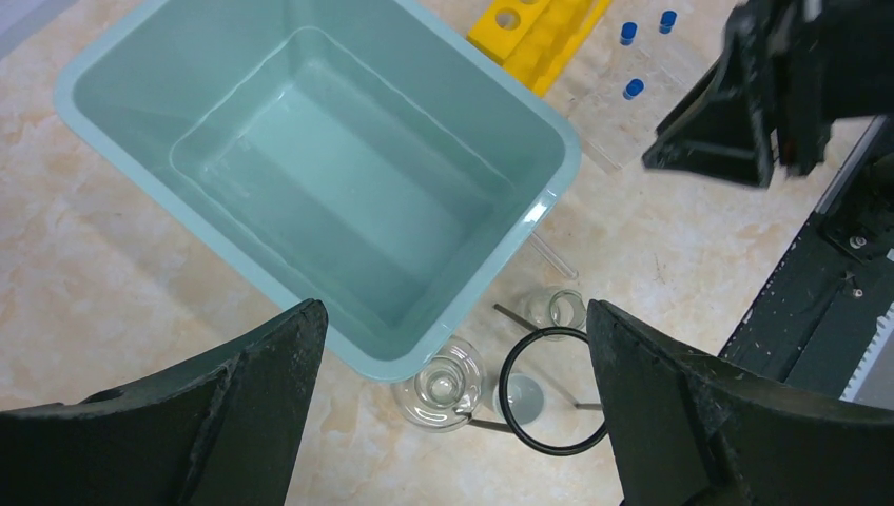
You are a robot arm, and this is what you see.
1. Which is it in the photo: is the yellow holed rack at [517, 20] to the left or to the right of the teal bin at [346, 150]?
right
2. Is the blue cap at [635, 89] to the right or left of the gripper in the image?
right
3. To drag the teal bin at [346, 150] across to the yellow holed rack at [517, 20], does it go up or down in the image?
up
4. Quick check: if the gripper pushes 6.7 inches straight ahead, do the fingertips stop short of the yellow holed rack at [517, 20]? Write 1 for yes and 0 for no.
1
